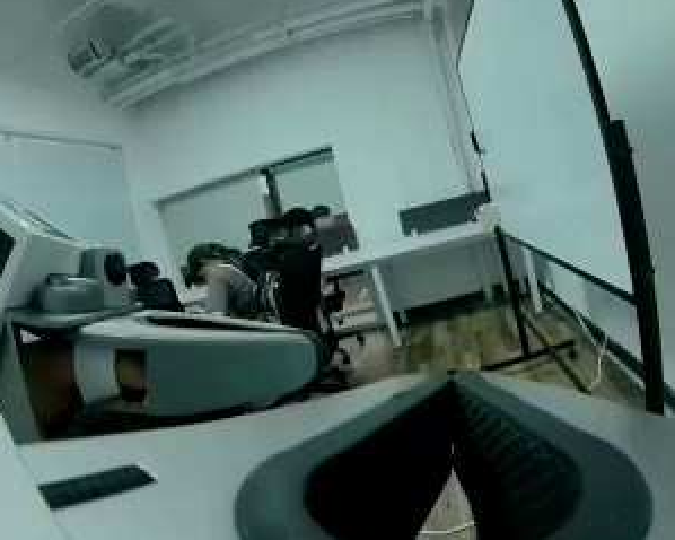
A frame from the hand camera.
[request] Is it the case that pixel (445, 125) is closer to the camera than pixel (339, 190)? Return a boolean.
[reply] True
[request] At what distance from the camera does pixel (357, 166) appear in meters? Digits only.
[reply] 3.08
[request] Of pixel (511, 326) and pixel (301, 68), which is a longer way from the camera?
[reply] pixel (301, 68)
[request] Find the depth of pixel (387, 32). Report lengths in meters. Digits only.
[reply] 2.74
[request] what depth is pixel (432, 236) at
Report lengths in meters. Digits only.
[reply] 2.74
[request] Please give distance of pixel (357, 166) from pixel (445, 125). Report lengths in meters. Digits only.
[reply] 0.90
